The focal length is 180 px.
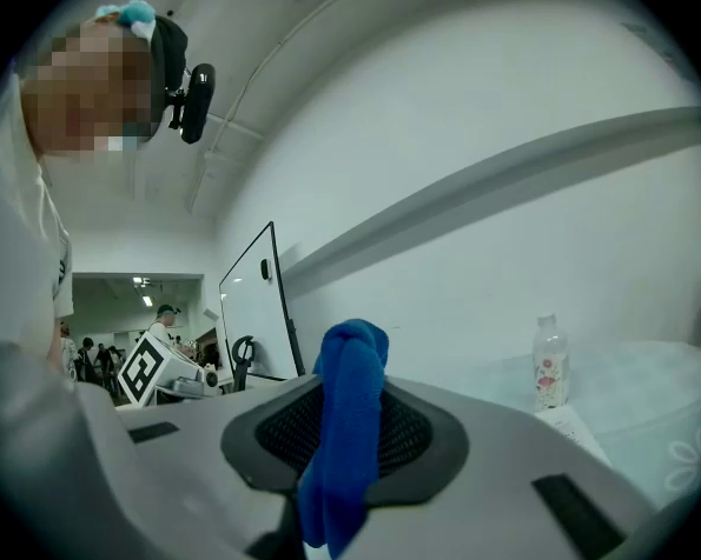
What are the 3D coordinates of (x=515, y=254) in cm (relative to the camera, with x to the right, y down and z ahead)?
(63.1, -10.0, 53.4)

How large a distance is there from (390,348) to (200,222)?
3.131 metres

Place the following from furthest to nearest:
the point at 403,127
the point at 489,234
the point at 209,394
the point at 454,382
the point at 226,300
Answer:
the point at 226,300
the point at 403,127
the point at 489,234
the point at 454,382
the point at 209,394

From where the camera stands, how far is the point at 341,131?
870 millimetres

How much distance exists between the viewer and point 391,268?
85.0cm

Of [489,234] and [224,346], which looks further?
[224,346]

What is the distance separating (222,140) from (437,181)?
2.156 meters

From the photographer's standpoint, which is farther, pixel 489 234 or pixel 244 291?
pixel 244 291

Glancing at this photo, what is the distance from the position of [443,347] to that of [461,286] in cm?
27.4

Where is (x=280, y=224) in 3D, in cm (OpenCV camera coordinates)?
(-48.5, -39.2, 116.8)

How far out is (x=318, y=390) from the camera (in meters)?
0.087

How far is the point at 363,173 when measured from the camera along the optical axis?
776 mm

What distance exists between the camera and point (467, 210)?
0.645m

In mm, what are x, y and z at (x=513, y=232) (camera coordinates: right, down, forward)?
(631, -189, 537)

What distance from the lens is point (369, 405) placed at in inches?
2.74

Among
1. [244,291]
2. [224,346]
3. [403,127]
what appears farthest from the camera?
[224,346]

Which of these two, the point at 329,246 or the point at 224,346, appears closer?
the point at 329,246

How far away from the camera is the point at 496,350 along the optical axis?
55.8 cm

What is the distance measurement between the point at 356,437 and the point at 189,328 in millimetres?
4910

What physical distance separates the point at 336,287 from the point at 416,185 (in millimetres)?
688

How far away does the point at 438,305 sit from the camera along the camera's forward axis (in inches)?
28.17

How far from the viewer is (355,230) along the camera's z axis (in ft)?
2.708

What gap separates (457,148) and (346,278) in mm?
808
